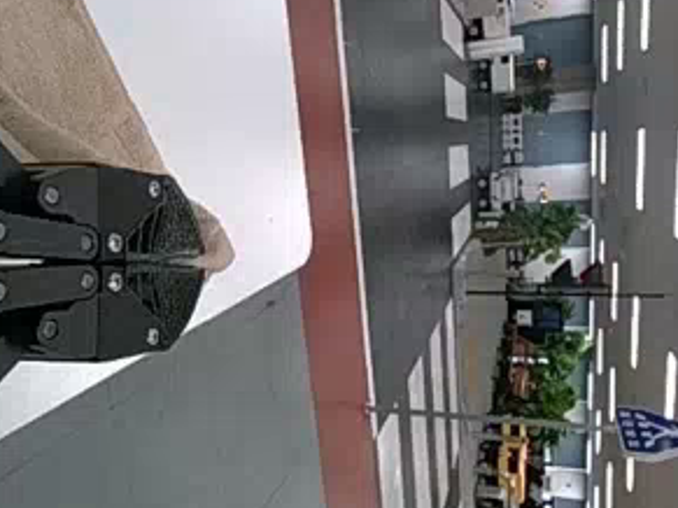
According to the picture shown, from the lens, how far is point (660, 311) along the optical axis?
6.506 meters

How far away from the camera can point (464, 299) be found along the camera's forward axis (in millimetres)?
7018

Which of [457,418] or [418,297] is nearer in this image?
[457,418]

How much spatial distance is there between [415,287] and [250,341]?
9.719ft

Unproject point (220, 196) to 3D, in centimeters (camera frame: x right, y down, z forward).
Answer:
(-12.0, -5.8, 52.4)

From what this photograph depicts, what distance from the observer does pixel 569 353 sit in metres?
12.668

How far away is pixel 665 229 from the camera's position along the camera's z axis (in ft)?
20.537

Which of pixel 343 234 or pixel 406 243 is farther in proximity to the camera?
pixel 406 243

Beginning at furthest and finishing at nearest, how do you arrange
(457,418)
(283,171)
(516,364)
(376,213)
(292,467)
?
(516,364) > (376,213) > (457,418) > (292,467) > (283,171)

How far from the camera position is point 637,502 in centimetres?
788.1

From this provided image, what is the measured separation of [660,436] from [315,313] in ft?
6.547

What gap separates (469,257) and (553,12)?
9.093m

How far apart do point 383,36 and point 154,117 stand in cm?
388.4

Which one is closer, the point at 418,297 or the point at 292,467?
the point at 292,467

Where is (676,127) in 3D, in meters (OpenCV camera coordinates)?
(4.004, -1.507, 5.703)

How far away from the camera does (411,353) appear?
15.101 feet

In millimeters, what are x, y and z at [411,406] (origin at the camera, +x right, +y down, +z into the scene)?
(667, 1396, 4572)

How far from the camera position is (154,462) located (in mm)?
1560

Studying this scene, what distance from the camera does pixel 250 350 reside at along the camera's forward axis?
2049 millimetres

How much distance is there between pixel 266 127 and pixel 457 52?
25.228 ft

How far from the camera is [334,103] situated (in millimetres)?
3041

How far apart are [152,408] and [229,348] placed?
0.404 m

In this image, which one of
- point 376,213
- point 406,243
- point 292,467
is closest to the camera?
point 292,467
